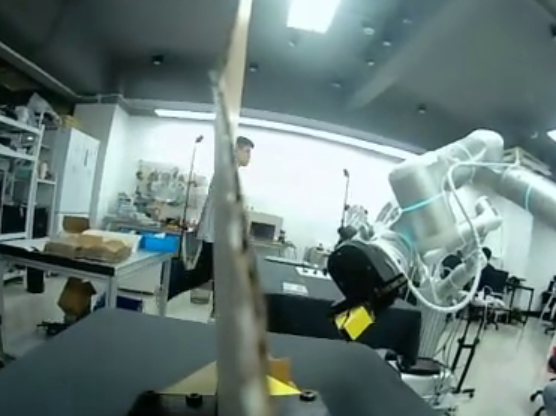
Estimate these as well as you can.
Let me know the depth of the point at column 397, row 66. [cm] Answer in JSON.
Answer: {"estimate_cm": 315}
Where along the depth axis is the point at column 156, row 30, counting from the camera, in cm? Answer in JSON.
Answer: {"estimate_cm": 343}
Depth estimate for the point at column 444, row 323, please. [cm] Answer in JSON.
Answer: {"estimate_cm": 179}
Could you estimate how far the point at column 435, row 108 is from the camera, in cm? Answer in JSON.
Answer: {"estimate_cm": 466}
Which has the lower depth value, the point at column 438, row 93 or the point at column 81, row 20? Answer in JSON.
Answer: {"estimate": "point at column 81, row 20"}
What's the depth of the point at column 340, row 211 in this frame, in cm? Answer in JSON.
Answer: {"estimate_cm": 506}
